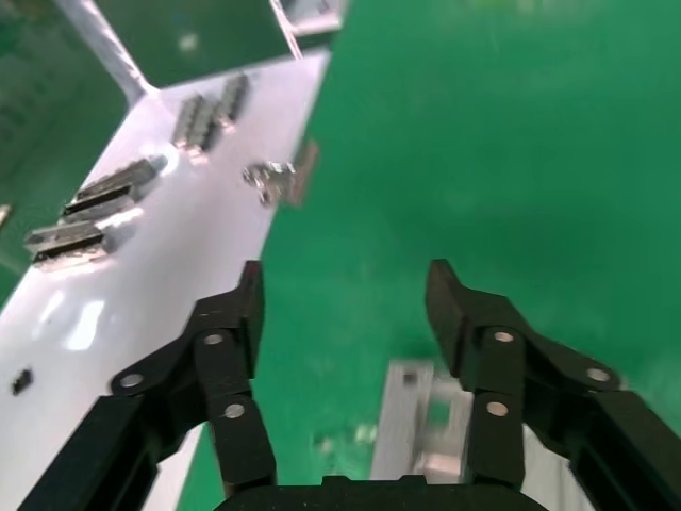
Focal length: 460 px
1. Find the distance between the point at <505, 83> and the point at <285, 210>. In inches, please. Answer in JSON.
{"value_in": 8.8}
2. I want to know how far the point at <285, 210> is from the camera. In inches, please. Answer in JSON.
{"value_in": 16.4}
3. The point at <80, 410> is how far from the point at <502, 245>? In inches, please. Answer in JSON.
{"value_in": 18.2}
